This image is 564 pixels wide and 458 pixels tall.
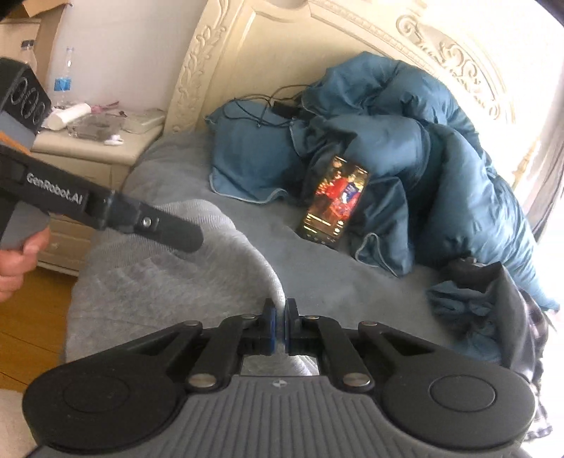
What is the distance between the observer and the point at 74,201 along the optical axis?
0.155 meters

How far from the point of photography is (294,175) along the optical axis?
0.527 metres

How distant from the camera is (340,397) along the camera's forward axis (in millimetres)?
52

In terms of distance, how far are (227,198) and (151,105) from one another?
56.5cm

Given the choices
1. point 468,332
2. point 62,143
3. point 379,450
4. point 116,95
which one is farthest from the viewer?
point 116,95

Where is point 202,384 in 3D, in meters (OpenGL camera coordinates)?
(-0.019, -0.034, -0.055)

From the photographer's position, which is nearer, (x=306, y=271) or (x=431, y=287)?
(x=306, y=271)

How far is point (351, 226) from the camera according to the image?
477 mm

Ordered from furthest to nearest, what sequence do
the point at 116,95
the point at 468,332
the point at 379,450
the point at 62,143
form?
the point at 116,95 → the point at 62,143 → the point at 468,332 → the point at 379,450

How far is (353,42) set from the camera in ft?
2.066

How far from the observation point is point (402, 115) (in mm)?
552

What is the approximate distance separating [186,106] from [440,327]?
0.829 metres

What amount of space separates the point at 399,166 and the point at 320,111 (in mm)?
246

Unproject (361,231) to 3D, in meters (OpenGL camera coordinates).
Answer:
(0.149, 0.020, -0.469)

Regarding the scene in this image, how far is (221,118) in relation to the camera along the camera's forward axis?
55.7cm

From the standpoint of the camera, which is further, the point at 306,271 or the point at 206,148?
the point at 206,148

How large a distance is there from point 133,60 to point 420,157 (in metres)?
0.854

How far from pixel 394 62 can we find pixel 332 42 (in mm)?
200

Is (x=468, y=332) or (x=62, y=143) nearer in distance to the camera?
(x=468, y=332)

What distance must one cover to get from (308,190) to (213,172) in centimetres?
18.3

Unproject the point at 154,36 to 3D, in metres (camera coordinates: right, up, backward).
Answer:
(-0.386, 0.634, -0.555)

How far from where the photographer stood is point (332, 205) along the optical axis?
43.4 cm

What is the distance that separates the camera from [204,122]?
28.26 inches
